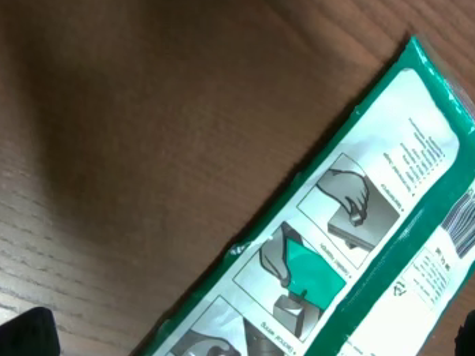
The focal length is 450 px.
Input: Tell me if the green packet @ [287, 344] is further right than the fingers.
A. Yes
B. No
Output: A. Yes
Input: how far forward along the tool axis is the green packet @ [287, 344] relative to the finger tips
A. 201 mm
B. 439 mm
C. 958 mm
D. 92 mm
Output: D. 92 mm
